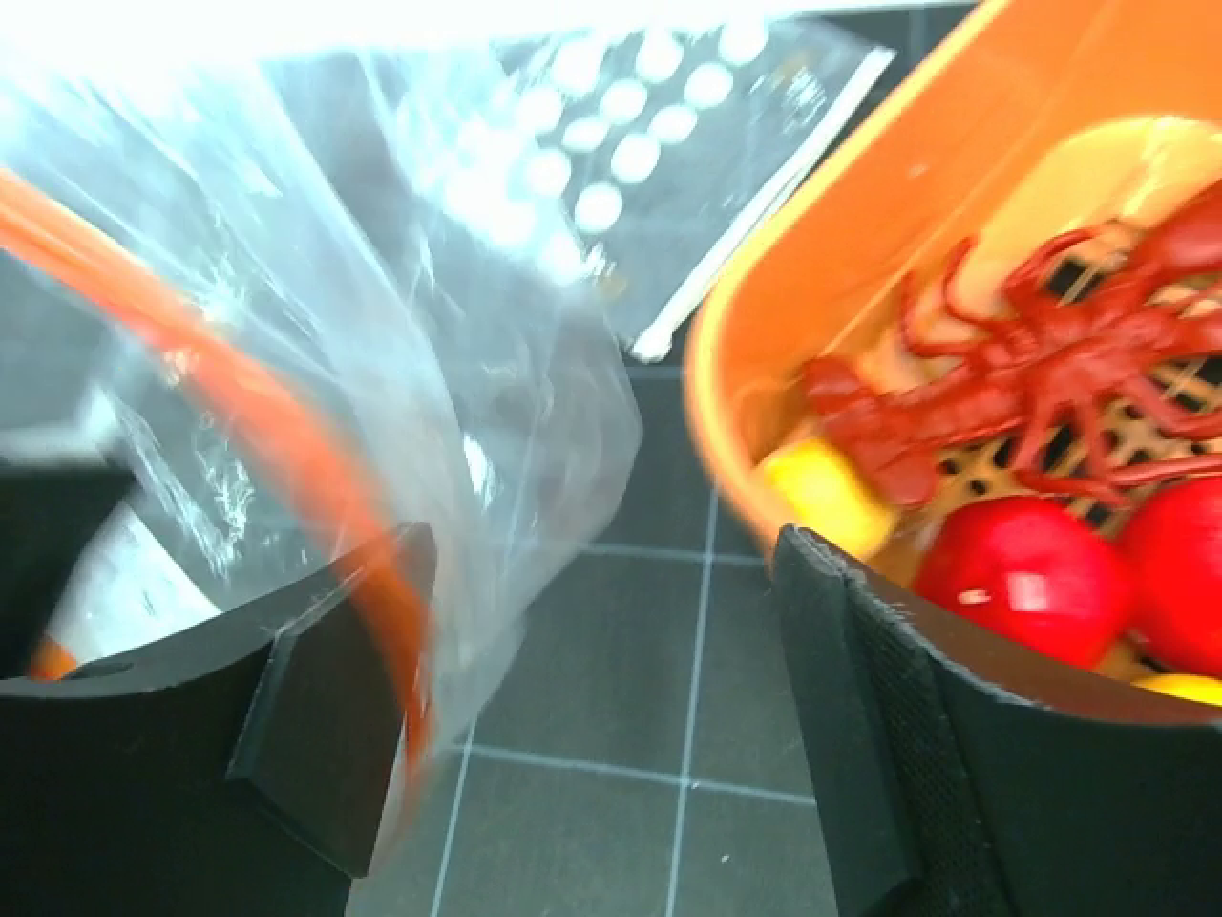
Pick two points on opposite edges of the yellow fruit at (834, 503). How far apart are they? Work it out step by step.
Actual size: about 5.7 cm
Edges: (782, 449), (878, 550)
Apparent size = sqrt((878 - 782)^2 + (550 - 449)^2) = 139 px
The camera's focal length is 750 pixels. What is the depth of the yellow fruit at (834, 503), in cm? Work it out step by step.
Depth = focal length * actual size / apparent size = 750 * 5.7 / 139 = 30.8 cm
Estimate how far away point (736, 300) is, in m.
0.253
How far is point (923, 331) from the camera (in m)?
0.376
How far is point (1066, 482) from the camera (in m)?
0.289
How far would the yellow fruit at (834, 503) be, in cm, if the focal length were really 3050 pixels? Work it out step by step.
Depth = focal length * actual size / apparent size = 3050 * 5.7 / 139 = 125.1 cm
